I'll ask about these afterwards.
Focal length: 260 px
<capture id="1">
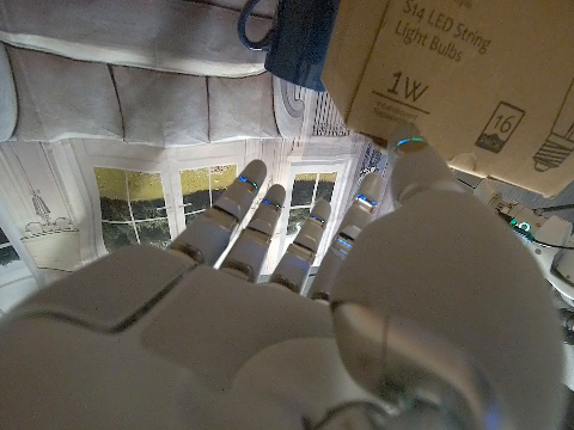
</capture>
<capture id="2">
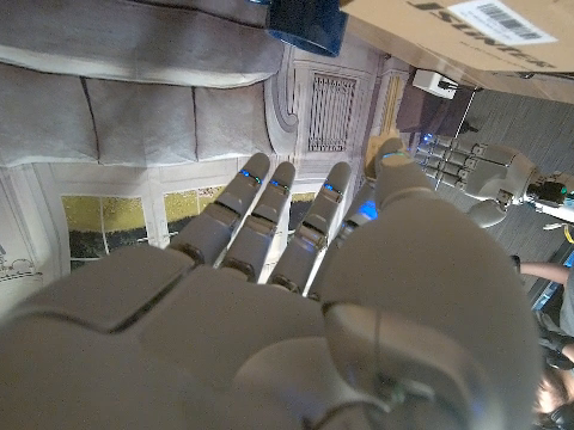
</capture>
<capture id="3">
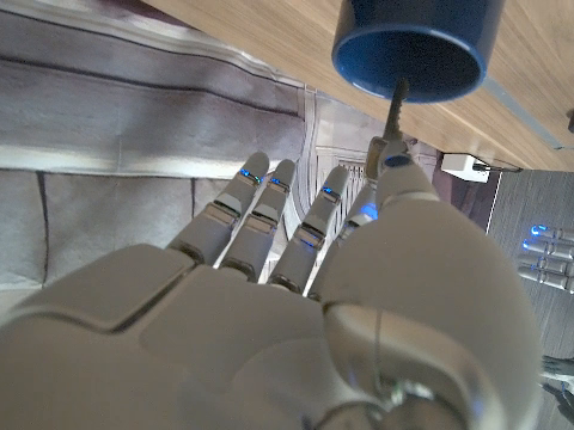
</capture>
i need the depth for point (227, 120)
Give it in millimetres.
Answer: roughly 444 millimetres
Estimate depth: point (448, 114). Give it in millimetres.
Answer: roughly 459 millimetres
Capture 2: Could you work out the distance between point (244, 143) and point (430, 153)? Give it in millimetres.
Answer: roughly 433 millimetres
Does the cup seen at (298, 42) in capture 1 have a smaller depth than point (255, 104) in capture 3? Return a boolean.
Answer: true
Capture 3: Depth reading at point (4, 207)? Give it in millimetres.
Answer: roughly 385 millimetres
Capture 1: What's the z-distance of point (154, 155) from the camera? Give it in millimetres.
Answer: roughly 669 millimetres
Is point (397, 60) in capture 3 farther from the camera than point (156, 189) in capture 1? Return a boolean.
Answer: false
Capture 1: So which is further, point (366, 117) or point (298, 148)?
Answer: point (298, 148)
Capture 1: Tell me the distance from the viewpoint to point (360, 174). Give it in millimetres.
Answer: roughly 977 millimetres
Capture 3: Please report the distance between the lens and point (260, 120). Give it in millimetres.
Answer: roughly 472 millimetres
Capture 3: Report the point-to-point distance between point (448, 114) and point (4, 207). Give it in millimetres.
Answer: roughly 680 millimetres
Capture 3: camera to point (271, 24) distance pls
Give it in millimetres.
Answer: roughly 345 millimetres
